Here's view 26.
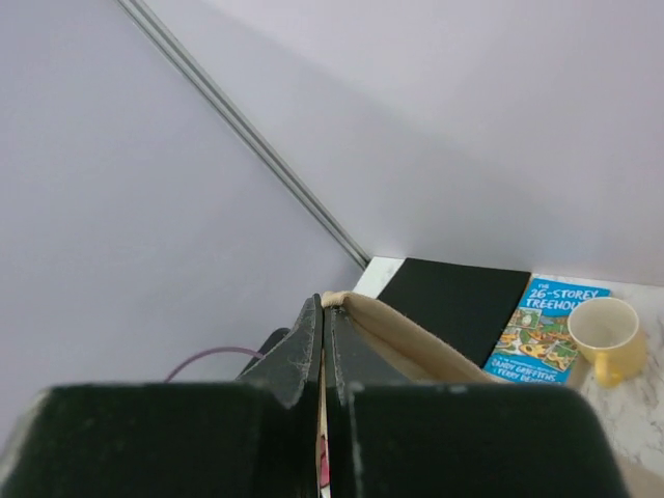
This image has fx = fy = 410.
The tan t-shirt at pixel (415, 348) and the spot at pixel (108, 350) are 31 in apart.
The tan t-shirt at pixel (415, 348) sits 7 in from the camera.
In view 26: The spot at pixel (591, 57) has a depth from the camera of 16 in.
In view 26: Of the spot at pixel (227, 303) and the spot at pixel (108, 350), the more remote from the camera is the spot at pixel (227, 303).
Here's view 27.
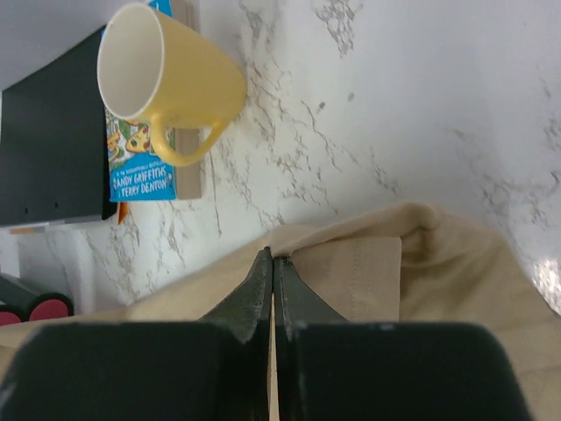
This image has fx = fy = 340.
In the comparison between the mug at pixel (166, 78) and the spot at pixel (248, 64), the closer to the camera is the mug at pixel (166, 78).
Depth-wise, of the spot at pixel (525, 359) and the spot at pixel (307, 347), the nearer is the spot at pixel (307, 347).
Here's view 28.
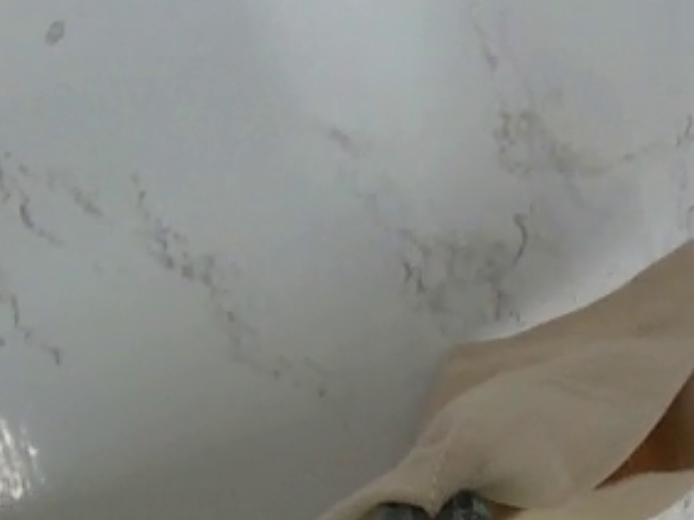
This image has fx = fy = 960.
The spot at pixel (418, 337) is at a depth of 11 in.
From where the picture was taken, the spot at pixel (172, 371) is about 11 in away.
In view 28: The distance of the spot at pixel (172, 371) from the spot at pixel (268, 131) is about 3 in.
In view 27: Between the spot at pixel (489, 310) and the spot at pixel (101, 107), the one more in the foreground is the spot at pixel (489, 310).
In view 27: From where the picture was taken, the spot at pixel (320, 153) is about 11 in away.
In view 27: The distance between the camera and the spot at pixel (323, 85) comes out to 11 in.
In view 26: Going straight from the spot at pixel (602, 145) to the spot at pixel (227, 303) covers 30 in.
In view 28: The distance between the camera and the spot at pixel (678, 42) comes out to 11 in.
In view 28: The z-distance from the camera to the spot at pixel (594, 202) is 11 in.
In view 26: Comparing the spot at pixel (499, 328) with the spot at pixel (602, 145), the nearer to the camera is the spot at pixel (602, 145).
